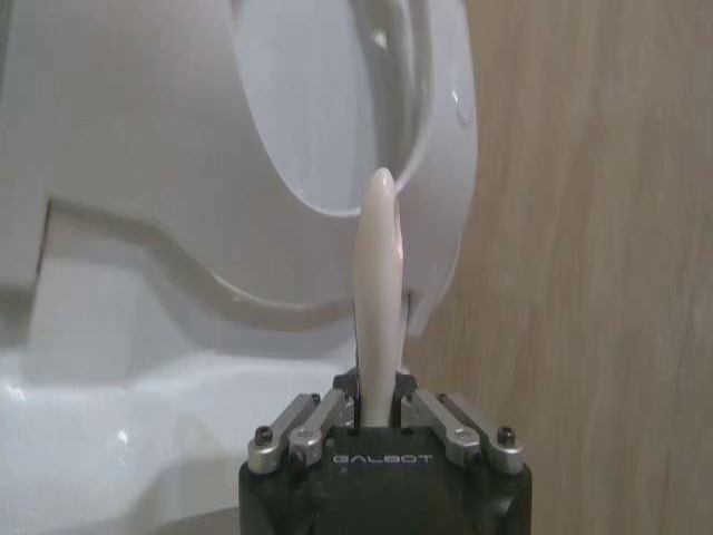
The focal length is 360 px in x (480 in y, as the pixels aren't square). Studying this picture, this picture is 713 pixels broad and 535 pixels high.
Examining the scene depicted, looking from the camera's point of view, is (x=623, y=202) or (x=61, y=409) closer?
(x=61, y=409)

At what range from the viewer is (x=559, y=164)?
2.060 ft

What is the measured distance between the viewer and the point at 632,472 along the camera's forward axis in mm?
498

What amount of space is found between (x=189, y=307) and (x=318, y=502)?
207 millimetres

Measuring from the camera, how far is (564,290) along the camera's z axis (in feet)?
1.953

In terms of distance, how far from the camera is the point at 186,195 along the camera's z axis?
241mm

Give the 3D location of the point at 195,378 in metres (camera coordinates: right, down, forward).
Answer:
(-0.126, 0.060, 0.276)

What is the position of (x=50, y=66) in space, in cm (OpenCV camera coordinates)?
(-14.8, -7.4, 17.2)

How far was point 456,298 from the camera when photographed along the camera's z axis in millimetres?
750

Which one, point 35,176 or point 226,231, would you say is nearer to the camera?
point 35,176

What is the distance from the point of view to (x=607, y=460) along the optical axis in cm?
52.0

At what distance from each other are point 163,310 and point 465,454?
0.229 m

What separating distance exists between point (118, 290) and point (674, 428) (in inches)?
25.11

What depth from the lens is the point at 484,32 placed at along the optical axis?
0.781 m

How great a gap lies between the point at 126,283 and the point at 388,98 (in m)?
0.291

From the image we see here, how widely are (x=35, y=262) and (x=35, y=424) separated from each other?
6.8cm

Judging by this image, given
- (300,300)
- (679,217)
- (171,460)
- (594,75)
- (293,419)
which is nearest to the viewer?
(293,419)

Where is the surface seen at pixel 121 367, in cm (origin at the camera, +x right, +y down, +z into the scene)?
(-16.1, 4.8, 24.3)

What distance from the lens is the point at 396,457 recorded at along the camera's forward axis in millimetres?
128

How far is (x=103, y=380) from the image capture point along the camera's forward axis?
0.236m

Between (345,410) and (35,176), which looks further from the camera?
(35,176)

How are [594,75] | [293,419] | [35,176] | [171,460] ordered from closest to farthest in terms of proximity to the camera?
[293,419] → [35,176] → [171,460] → [594,75]

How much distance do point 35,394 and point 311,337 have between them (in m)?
0.213
